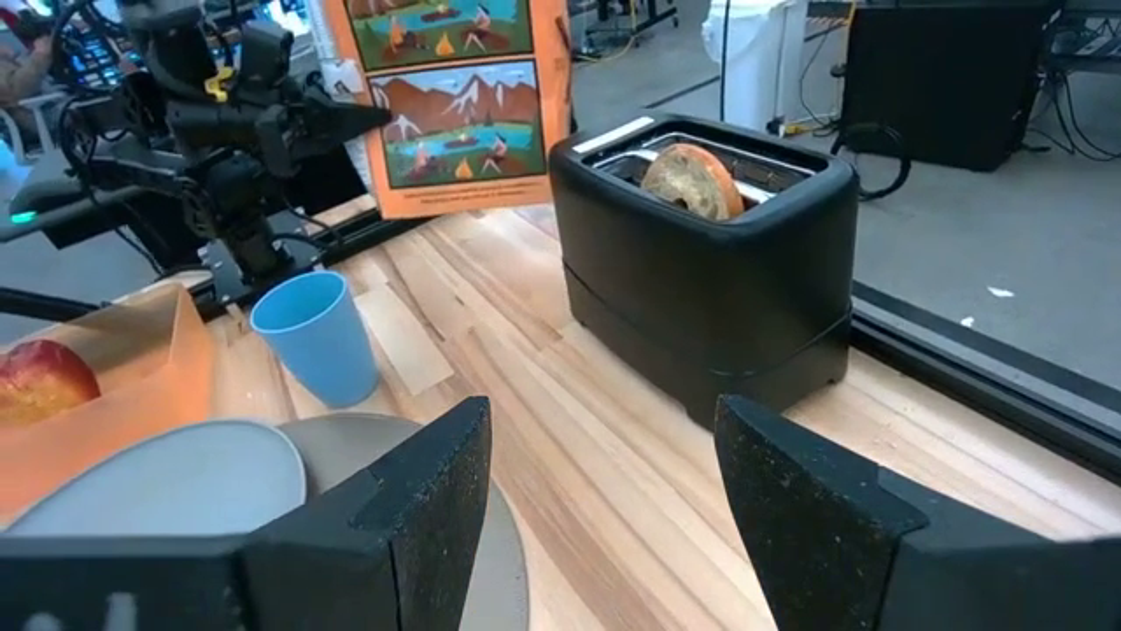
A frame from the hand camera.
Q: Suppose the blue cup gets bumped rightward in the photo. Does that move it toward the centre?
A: yes
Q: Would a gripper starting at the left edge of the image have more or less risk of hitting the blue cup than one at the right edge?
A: more
